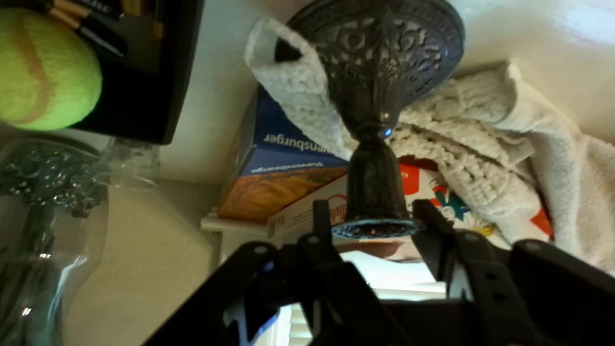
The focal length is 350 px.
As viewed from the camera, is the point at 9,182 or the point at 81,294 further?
the point at 81,294

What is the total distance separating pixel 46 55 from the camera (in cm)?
17.2

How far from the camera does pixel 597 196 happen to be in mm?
270

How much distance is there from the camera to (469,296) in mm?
93

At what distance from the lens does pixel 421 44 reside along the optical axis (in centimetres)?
15.6

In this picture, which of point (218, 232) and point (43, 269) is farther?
point (218, 232)

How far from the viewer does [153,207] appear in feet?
1.60

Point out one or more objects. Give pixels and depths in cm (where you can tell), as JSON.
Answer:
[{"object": "yellow-green ball", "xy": [48, 72], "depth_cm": 17.3}, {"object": "cloth", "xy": [302, 91], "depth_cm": 16.8}, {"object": "candlestick", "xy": [377, 177], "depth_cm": 14.5}, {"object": "black tray", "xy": [168, 96]}, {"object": "blue box", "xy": [273, 146], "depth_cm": 24.1}, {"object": "white towel", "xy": [567, 177], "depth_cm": 22.7}]

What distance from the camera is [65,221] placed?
1.228 feet

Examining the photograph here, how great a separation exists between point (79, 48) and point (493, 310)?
217 millimetres

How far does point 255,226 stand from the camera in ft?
1.60

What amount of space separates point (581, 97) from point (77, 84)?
1.045 ft

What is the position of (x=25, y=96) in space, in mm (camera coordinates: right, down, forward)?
(-139, -38, 172)

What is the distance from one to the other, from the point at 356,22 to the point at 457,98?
0.338 ft

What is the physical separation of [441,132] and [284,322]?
0.38 meters

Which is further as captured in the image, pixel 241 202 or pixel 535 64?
pixel 241 202

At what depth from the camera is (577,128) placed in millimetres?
283

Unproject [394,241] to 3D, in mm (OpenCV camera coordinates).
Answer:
(60, 47, 251)
